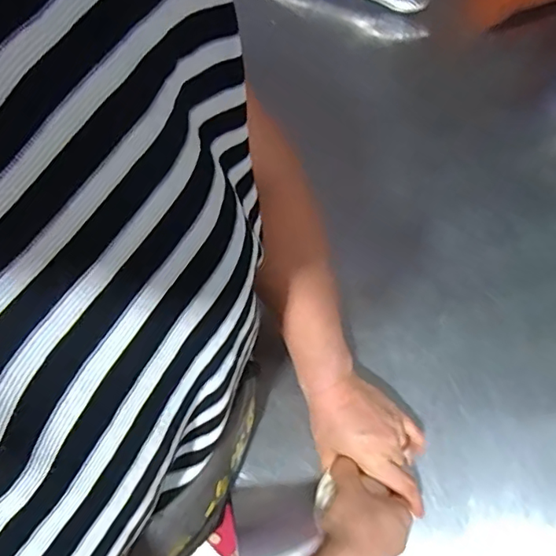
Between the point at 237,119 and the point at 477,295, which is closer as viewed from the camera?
the point at 237,119

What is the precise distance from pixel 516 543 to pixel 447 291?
0.874 ft

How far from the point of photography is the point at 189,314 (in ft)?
0.807

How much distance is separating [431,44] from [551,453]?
609 millimetres

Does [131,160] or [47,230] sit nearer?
[47,230]

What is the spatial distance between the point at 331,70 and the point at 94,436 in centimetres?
65.5

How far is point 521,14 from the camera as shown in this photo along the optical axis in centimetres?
79.0

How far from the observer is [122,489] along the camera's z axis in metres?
0.229

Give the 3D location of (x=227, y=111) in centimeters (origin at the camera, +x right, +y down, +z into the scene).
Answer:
(-2.8, -9.1, 29.2)

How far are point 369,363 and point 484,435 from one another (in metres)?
0.139

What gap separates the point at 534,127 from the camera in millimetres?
812

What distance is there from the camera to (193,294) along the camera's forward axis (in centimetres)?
24.7

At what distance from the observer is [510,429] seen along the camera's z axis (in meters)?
0.567

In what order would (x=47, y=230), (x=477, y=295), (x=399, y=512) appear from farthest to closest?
1. (x=477, y=295)
2. (x=399, y=512)
3. (x=47, y=230)

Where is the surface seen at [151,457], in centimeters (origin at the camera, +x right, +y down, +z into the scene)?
(-5.8, 8.2, 24.3)

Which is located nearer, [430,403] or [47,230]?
[47,230]

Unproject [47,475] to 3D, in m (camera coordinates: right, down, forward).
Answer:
(-0.085, 0.073, 0.195)

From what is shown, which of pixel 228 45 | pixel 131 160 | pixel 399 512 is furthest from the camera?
pixel 399 512

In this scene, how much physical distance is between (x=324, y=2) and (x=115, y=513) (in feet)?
2.443

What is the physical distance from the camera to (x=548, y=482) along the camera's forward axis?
55.2 cm

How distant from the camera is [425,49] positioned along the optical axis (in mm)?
833

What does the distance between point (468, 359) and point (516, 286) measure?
106 mm
